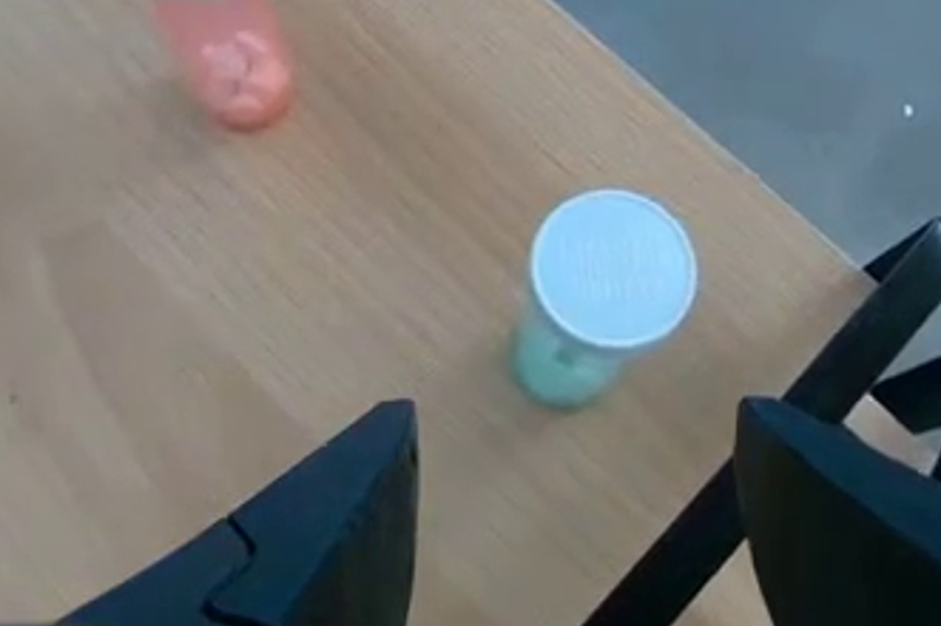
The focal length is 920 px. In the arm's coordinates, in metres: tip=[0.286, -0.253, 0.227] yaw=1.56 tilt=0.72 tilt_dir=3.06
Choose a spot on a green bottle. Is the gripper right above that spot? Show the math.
Green bottle: at (604, 291)
Spot straight below the gripper: (531, 518)
Error right in the image: about 0.006 m
Error up in the image: about 0.027 m
Image right, in the arm's axes = (cos(yaw), sin(yaw)) = (cos(1.56), sin(1.56)) = (0.011, 1.000)
Image up, in the arm's axes = (-sin(yaw), cos(yaw)) = (-1.000, 0.011)
Move = error right * image right + error up * image up = 0.006 * (0.011, 1.000) + 0.027 * (-1.000, 0.011) = (-0.027, 0.006) m
Goal = tip + move = (0.286, -0.253) + (-0.027, 0.006) = (0.259, -0.247) m
Distance to move = sqrt((-0.027)^2 + 0.006^2) = 0.028 m
Lined up (within 0.02 m)? 0.028 >= 0.02, so no
